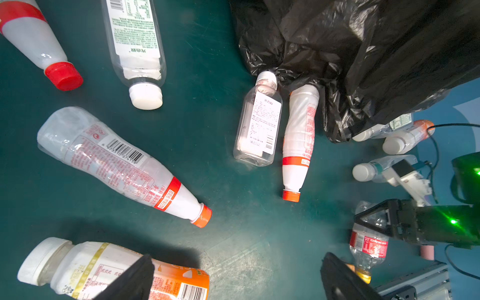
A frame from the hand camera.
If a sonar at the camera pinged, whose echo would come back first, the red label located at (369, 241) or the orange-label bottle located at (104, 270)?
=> The orange-label bottle
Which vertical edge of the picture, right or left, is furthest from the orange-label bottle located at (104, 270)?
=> Right
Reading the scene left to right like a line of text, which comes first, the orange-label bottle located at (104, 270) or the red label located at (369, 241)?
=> The orange-label bottle
